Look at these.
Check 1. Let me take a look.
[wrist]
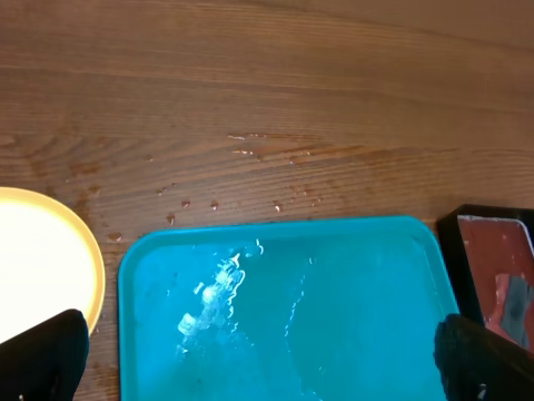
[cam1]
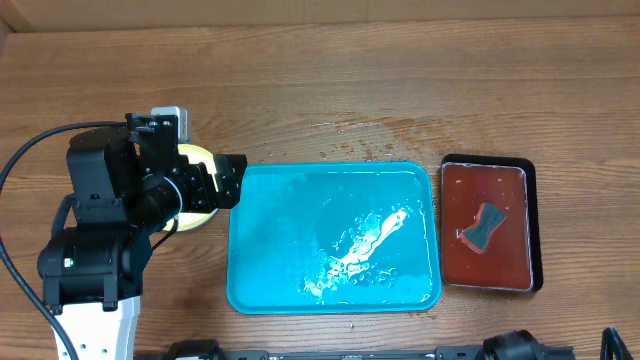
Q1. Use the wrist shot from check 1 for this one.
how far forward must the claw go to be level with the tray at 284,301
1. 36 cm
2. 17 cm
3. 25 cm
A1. 3. 25 cm

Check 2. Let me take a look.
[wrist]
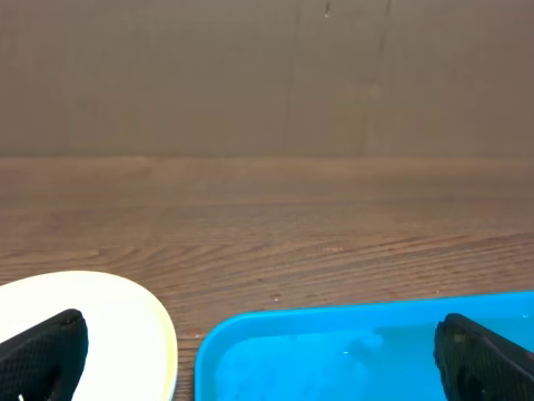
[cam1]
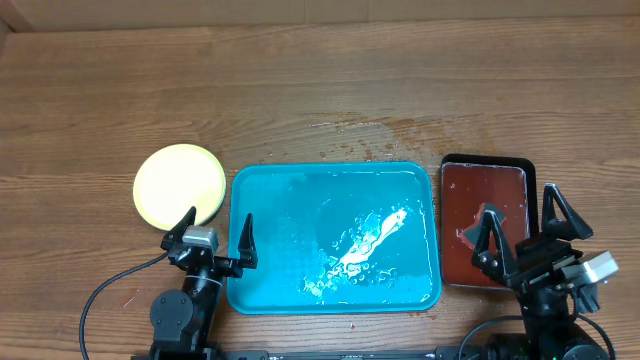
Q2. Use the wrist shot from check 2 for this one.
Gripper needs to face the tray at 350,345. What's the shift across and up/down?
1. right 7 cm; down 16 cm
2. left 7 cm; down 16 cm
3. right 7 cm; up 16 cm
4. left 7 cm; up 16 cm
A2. 1. right 7 cm; down 16 cm

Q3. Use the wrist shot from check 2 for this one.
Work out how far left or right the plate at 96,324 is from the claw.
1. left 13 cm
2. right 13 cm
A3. 1. left 13 cm

